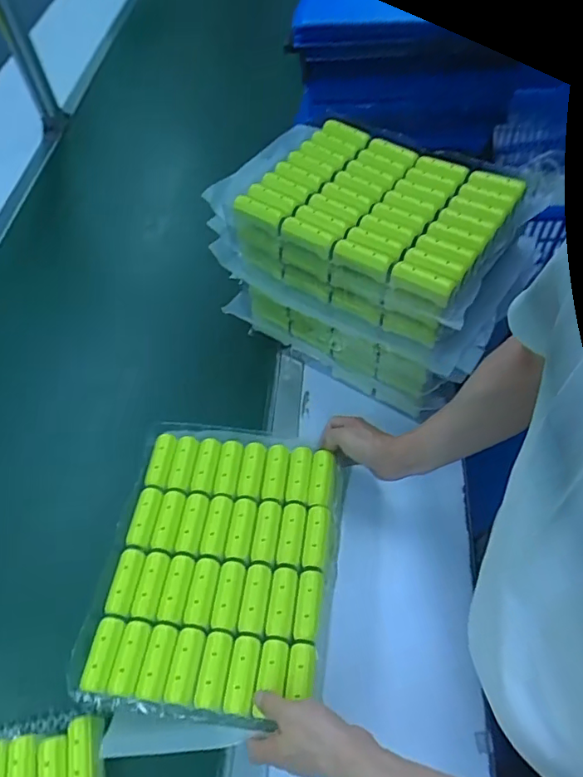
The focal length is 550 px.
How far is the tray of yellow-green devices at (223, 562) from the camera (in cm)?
67.3
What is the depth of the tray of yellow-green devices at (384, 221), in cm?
76.7
